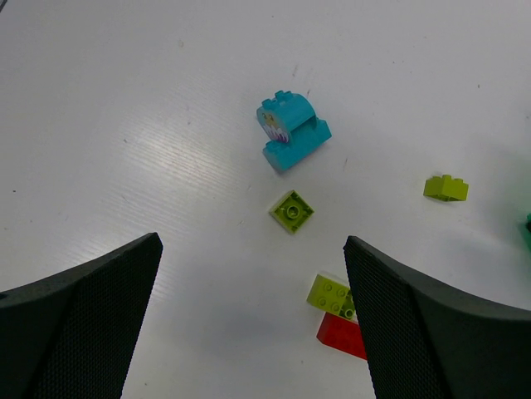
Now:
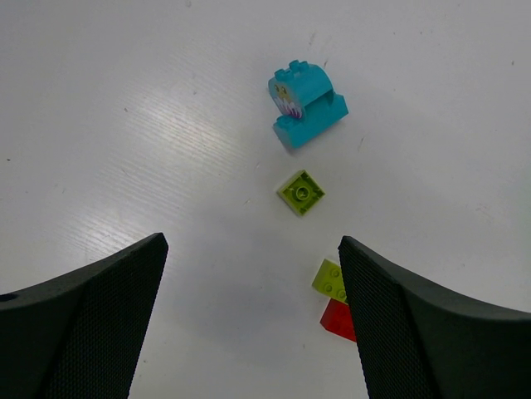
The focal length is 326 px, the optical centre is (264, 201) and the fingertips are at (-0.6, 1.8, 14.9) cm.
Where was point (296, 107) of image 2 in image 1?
[283, 133]
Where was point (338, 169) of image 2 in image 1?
[326, 188]
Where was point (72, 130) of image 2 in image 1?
[74, 162]
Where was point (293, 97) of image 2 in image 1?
[280, 124]
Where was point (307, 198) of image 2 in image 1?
[298, 216]
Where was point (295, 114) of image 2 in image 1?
[283, 139]
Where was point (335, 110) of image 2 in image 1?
[319, 134]
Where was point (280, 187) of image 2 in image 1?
[272, 207]
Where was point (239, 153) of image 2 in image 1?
[231, 177]
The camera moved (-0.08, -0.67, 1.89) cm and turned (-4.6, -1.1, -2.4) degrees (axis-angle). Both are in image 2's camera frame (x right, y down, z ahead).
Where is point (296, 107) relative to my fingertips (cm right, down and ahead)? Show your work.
In image 1: (283, 133)
Lens distortion: small
Without the rotation = (283, 133) rotated by (4.6, 1.1, 2.4) degrees = (293, 106)
Shift in x = 293 - 296 = -3 px, too small to triangulate
Depth by eye ≈ 28.0 cm
Right of the camera = (x - centre x) * depth / focal length = (296 - 264) * 28.0 / 326 = 2.7 cm
Down from the camera = (y - centre y) * depth / focal length = (107 - 201) * 28.0 / 326 = -8.1 cm
From the fingertips = (right, down, depth) - fingertips = (2.7, -8.1, 28.0) - (-0.6, 1.8, 14.9) = (3.3, -9.9, 13.1) cm
Between the fingers? no
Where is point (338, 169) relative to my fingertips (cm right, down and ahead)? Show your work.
In image 1: (326, 188)
Lens distortion: small
Without the rotation = (326, 188) rotated by (4.6, 1.1, 2.4) degrees = (334, 164)
Shift in y = 164 - 169 = -5 px, too small to triangulate
Depth by eye ≈ 33.6 cm
Right of the camera = (x - centre x) * depth / focal length = (338 - 264) * 33.6 / 326 = 7.6 cm
Down from the camera = (y - centre y) * depth / focal length = (169 - 201) * 33.6 / 326 = -3.3 cm
From the fingertips = (right, down, depth) - fingertips = (7.6, -3.3, 33.6) - (-0.6, 1.8, 14.9) = (8.2, -5.1, 18.7) cm
Between the fingers? no
